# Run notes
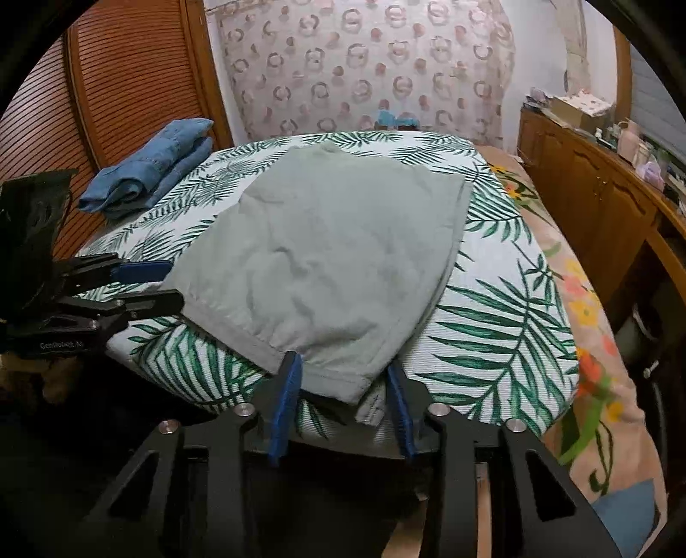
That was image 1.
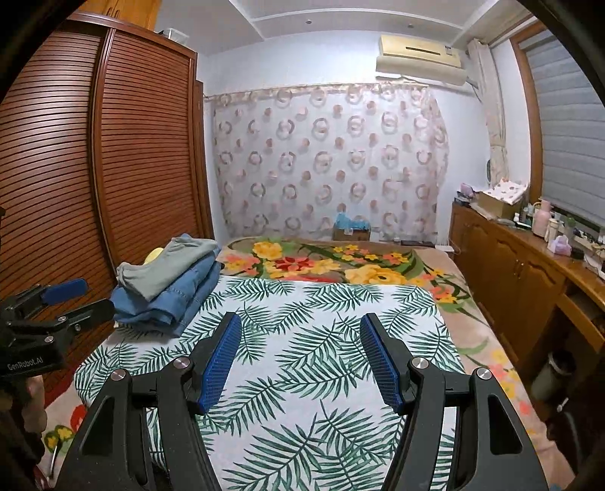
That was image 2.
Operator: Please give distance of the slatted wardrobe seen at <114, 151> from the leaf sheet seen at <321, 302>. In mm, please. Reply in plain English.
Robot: The distance from the slatted wardrobe seen at <114, 151> to the leaf sheet seen at <321, 302> is 965 mm.
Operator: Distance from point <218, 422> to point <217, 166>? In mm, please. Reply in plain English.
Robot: The distance from point <217, 166> to point <218, 422> is 2332 mm.
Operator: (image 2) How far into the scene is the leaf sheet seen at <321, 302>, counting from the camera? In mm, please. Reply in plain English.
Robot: The leaf sheet seen at <321, 302> appears at a camera distance of 474 mm.
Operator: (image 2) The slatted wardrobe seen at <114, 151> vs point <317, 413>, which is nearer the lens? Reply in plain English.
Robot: Looking at the slatted wardrobe seen at <114, 151> and point <317, 413>, the camera sits closer to point <317, 413>.
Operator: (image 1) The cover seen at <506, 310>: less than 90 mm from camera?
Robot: No.
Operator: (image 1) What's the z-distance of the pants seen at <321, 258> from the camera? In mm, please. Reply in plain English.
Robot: Seen from the camera, the pants seen at <321, 258> lies at a depth of 178 mm.
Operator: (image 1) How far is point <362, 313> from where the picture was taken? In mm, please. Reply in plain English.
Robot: Relative to the camera, point <362, 313> sits at a depth of 146 mm.
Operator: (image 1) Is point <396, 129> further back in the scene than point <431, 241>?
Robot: Yes.
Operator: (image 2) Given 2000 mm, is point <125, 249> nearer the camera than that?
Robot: Yes.
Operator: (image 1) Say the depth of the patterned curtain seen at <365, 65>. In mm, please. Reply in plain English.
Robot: The patterned curtain seen at <365, 65> has a depth from the camera of 1377 mm.
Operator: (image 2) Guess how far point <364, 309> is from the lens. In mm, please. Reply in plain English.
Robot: Looking through the camera, point <364, 309> is about 440 mm away.
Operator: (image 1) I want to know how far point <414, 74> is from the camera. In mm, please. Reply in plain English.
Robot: Along the camera's viewing axis, point <414, 74> is 1353 mm out.
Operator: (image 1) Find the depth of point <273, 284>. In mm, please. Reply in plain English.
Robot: Point <273, 284> has a depth from the camera of 164 mm.
